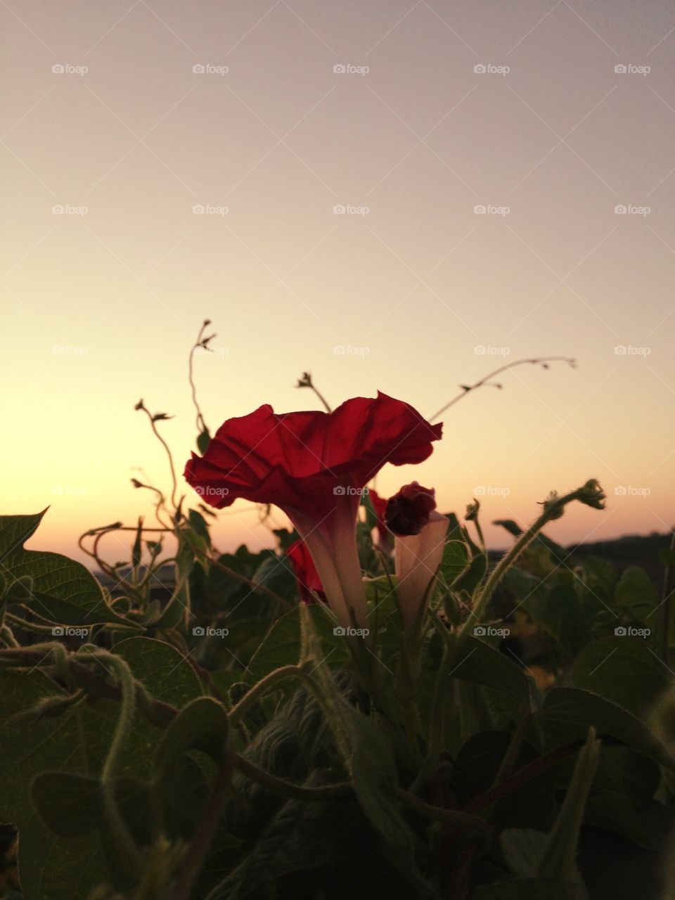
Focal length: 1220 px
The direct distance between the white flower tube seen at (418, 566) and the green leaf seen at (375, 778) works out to 8 cm.
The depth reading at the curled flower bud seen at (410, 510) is 34 cm.
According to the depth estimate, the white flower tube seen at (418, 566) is 34 cm from the camera.
